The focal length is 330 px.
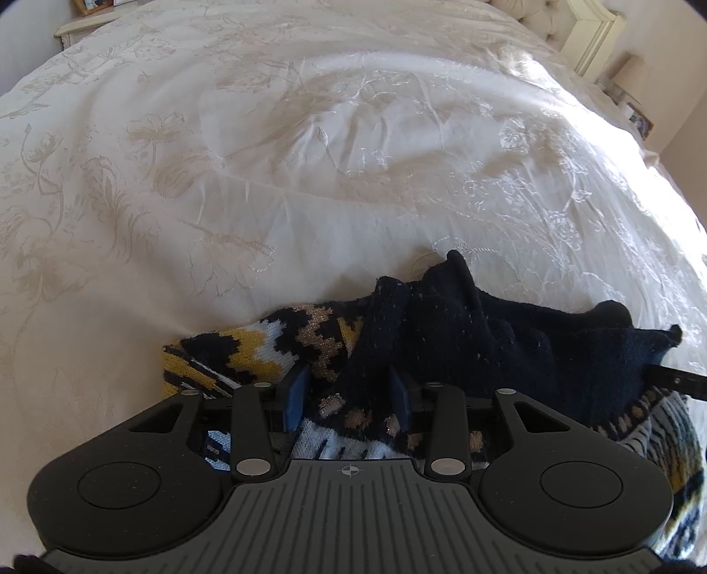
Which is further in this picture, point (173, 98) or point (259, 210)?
point (173, 98)

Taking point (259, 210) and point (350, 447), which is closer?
point (350, 447)

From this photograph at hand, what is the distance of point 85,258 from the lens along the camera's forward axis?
14.1cm

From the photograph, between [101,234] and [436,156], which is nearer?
[101,234]

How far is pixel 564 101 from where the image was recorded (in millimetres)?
600

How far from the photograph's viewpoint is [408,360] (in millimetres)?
148

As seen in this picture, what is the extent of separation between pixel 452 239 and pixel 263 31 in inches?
18.09

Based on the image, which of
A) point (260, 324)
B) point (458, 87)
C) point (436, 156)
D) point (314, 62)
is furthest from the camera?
point (458, 87)

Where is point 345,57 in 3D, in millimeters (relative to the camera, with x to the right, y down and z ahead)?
(-6, -304, 338)

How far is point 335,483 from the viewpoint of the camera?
0.190 feet

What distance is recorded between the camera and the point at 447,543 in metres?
0.041

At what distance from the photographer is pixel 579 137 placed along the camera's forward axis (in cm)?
44.8

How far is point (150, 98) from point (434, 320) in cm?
32.1

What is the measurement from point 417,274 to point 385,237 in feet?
0.090

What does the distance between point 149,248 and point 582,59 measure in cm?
183.2

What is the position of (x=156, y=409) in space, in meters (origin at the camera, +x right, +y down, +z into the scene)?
(-0.056, 0.032, 0.078)

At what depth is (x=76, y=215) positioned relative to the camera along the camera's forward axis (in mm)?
155

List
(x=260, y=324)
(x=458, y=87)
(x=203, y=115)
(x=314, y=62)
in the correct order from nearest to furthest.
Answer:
(x=260, y=324) < (x=203, y=115) < (x=314, y=62) < (x=458, y=87)

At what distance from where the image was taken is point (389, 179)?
0.224 metres

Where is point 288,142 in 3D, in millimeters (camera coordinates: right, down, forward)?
(-45, -113, 219)

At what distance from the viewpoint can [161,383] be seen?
122 mm

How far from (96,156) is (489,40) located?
1.016 m
